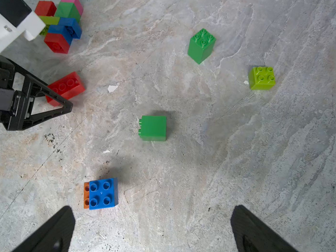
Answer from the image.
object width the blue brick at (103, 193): 4 cm
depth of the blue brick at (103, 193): 20 cm
